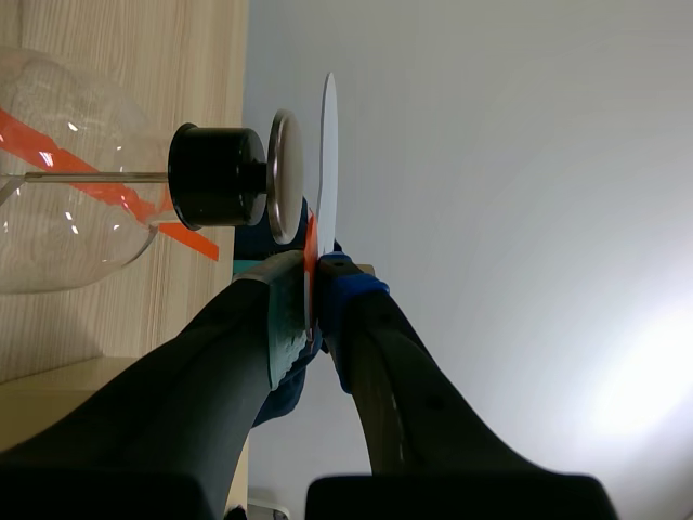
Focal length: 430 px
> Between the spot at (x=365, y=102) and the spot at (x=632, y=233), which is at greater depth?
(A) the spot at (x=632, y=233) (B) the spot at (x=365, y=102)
(A) the spot at (x=632, y=233)
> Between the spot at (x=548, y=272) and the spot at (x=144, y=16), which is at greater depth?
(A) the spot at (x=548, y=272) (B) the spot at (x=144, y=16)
(A) the spot at (x=548, y=272)
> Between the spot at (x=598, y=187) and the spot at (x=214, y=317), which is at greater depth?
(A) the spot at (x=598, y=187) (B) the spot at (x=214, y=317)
(A) the spot at (x=598, y=187)
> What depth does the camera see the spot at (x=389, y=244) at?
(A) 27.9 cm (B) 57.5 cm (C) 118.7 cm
(C) 118.7 cm
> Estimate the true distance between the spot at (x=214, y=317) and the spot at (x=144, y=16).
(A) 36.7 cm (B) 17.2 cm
(A) 36.7 cm
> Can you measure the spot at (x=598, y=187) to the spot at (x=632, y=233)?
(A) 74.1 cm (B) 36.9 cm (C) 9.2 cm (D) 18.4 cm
(D) 18.4 cm
